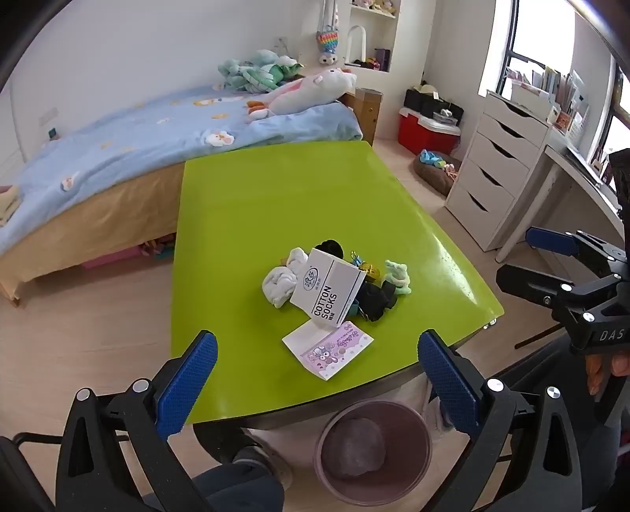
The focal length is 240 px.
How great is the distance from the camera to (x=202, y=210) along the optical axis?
0.389m

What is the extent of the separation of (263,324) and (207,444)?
0.411m

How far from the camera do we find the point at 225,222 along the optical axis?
369 mm

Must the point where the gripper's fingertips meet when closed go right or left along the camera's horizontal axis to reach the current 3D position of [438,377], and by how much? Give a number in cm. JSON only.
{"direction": "right", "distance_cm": 5.1}

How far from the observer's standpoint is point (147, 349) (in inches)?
22.46

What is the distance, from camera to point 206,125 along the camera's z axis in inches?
24.47

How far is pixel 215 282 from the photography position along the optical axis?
0.297 m

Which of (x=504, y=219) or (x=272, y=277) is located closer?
(x=272, y=277)

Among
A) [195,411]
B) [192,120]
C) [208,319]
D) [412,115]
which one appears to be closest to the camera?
[195,411]

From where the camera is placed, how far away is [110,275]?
71.1 cm

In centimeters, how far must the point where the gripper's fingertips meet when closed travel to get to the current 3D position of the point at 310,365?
10.5

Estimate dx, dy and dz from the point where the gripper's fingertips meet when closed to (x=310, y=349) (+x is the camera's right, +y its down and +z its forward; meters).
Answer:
(-0.008, 0.048, 0.102)

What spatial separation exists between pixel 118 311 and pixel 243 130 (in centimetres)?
73.0

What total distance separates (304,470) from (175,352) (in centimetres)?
44.3

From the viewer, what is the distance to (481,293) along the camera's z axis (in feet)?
1.063

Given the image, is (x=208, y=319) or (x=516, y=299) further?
(x=516, y=299)

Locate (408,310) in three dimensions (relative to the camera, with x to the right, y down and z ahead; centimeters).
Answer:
(11.6, 5.6, 29.3)

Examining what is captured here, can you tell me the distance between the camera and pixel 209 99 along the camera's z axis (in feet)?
3.151

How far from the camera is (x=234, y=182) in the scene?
0.447 m

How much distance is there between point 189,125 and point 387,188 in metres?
0.720

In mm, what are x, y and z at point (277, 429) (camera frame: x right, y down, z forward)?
(-99, 397, 491)

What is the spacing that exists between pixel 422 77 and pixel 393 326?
85.14 inches

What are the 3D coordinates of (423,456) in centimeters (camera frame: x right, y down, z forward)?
(19.1, 34.4, 30.8)

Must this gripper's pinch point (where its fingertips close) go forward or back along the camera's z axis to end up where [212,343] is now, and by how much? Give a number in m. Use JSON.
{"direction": "back", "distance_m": 0.026}

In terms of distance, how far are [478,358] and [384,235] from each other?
0.606 metres

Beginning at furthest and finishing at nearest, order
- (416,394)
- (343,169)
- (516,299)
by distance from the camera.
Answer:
(516,299) → (416,394) → (343,169)
